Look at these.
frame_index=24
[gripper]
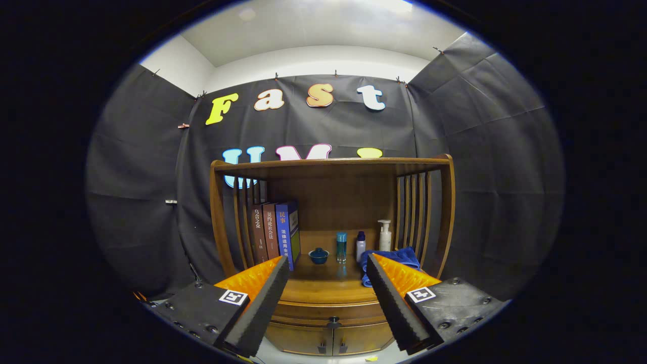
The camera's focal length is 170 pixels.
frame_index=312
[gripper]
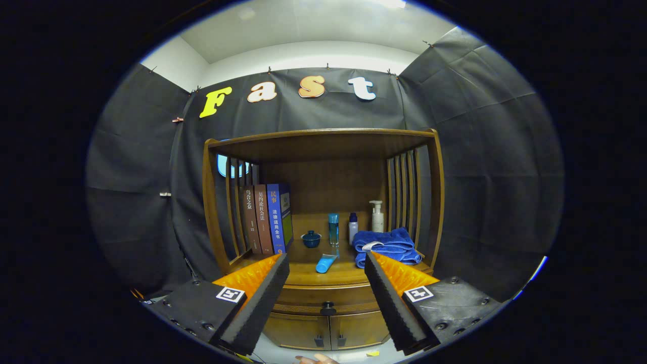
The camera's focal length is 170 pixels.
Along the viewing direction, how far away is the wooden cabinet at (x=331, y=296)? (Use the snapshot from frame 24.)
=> 0.34 m
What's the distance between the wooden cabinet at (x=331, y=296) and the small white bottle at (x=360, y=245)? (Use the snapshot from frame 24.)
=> 0.24 m
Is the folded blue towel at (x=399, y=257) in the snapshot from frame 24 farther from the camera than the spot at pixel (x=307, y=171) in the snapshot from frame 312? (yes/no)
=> No
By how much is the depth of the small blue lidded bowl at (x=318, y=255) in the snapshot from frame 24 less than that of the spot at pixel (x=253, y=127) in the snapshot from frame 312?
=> 0.39 m
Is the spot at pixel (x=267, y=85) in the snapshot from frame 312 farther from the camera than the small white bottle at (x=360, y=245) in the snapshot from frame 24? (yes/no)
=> Yes
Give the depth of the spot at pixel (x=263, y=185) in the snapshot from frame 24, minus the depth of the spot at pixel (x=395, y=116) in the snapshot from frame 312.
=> -0.29 m
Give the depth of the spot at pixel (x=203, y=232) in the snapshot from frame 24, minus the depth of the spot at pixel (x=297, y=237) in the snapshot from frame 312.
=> 0.28 m
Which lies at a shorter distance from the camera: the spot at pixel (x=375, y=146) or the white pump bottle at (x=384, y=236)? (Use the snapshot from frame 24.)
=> The white pump bottle at (x=384, y=236)
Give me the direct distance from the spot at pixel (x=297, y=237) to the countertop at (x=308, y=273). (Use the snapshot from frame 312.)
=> 0.29 m
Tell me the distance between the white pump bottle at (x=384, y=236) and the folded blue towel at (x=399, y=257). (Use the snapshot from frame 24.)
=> 0.13 m
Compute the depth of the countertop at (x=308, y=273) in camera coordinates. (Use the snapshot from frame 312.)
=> 0.37 m
